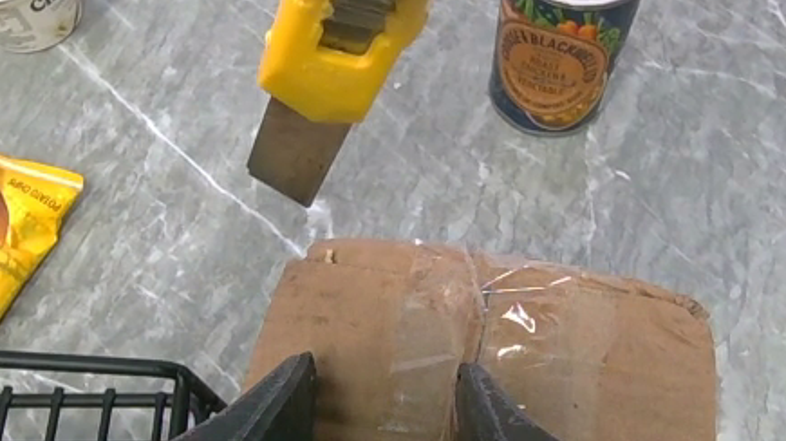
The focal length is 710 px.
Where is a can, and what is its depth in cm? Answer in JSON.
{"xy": [570, 18], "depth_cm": 35.0}
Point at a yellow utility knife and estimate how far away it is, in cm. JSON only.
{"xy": [338, 37], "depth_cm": 11.8}
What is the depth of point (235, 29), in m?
0.48
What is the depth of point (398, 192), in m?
0.42
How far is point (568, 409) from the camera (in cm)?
14.8
